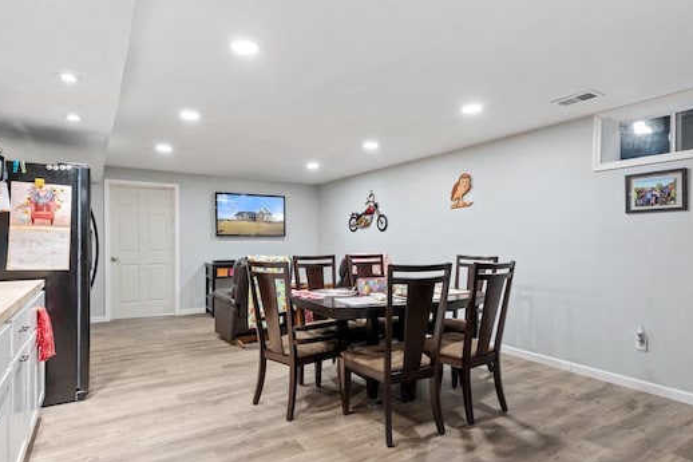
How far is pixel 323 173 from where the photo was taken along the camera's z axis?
6620 millimetres

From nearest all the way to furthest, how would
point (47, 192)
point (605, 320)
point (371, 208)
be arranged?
point (47, 192)
point (605, 320)
point (371, 208)

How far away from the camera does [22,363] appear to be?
1982 mm

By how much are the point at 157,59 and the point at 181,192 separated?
4335 millimetres

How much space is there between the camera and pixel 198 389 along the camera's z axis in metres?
3.26

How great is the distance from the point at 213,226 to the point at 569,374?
5434 mm

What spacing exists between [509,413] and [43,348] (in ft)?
10.0

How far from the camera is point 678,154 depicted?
10.3 feet

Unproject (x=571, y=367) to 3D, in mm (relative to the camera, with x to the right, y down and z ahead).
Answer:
(2060, 1251, 3744)

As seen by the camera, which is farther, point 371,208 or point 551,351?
point 371,208

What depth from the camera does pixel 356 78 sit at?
112 inches

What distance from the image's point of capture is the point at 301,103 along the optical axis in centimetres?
334

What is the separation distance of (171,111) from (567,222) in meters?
3.67

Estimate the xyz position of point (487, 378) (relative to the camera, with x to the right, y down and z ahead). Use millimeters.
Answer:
(1230, 1286, 3567)

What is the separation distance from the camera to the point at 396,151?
5.12 meters

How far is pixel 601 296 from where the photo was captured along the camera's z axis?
356 cm

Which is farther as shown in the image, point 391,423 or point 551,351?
point 551,351

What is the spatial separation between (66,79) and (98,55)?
0.46 meters

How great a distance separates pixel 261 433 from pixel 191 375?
135 cm

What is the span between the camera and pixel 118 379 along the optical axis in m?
3.48

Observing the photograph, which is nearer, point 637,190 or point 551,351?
point 637,190

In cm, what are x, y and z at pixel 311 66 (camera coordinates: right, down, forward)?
(-23, -104, 264)

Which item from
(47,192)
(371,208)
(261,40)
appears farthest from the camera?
(371,208)
